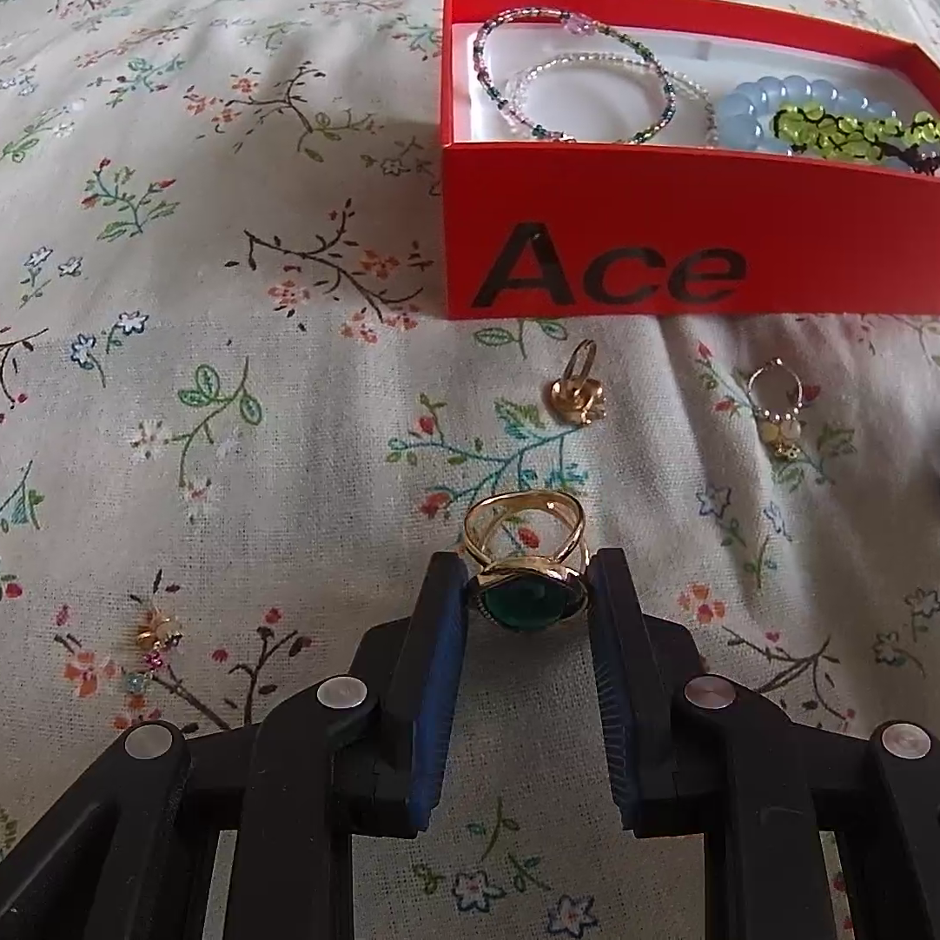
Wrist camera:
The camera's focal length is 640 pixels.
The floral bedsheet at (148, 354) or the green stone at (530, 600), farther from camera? The floral bedsheet is farther.
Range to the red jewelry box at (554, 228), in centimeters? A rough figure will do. Somewhere near 15 centimeters.
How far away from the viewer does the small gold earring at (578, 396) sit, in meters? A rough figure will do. The small gold earring at (578, 396) sits about 0.16 meters away.
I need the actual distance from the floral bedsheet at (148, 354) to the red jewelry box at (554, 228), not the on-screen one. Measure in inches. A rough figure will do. approx 4 inches
